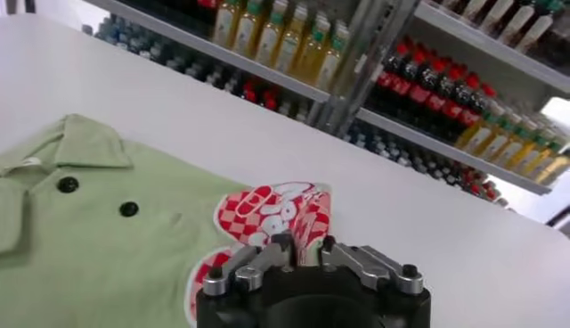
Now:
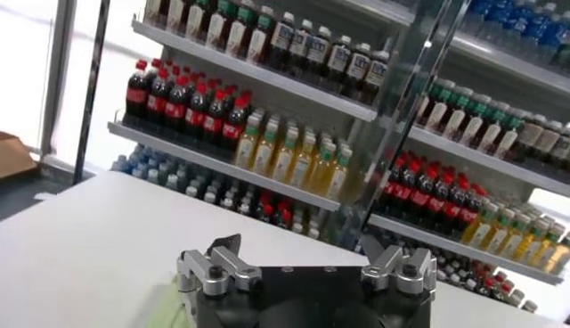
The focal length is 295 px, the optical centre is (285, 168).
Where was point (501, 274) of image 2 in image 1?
[490, 183]
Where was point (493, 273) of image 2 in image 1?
[482, 181]
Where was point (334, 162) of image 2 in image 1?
[327, 45]
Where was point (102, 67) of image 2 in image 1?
out of view
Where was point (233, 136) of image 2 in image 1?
[210, 5]
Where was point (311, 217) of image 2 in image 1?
[300, 110]
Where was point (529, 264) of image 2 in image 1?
[521, 173]
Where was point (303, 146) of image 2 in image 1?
[291, 23]
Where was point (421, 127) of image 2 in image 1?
[436, 5]
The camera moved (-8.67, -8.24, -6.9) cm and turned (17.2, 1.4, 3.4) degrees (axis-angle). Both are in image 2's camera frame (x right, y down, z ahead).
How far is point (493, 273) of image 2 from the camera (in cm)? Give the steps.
In image 1: (482, 181)
Lens distortion: small
Corrected for the turn = (482, 181) rotated by (-17.2, -1.4, -3.4) degrees = (485, 260)
Disparity in y = 260 - 273 = -13 px
Pixels from centre = 260 - 168 = 92 px
Depth = (focal length · move down - pixels from centre · move ahead) / disparity = (295 · (-8.24) - 92 · (-6.9)) / (-13) = (-2430.8 - (-634.8)) / (-13) = -1796 / (-13) = 138.2 cm
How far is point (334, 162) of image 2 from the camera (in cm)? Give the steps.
In image 1: (327, 45)
Lens distortion: small
Corrected for the turn = (327, 45) rotated by (-17.2, -1.4, -3.4) degrees = (313, 138)
Disparity in y = 138 - 162 = -24 px
Pixels from centre = 138 - 168 = -30 px
Depth = (focal length · move down - pixels from centre · move ahead) / disparity = (295 · (-8.24) - (-30) · (-6.9)) / (-24) = (-2430.8 - 207) / (-24) = -2637.8 / (-24) = 109.9 cm
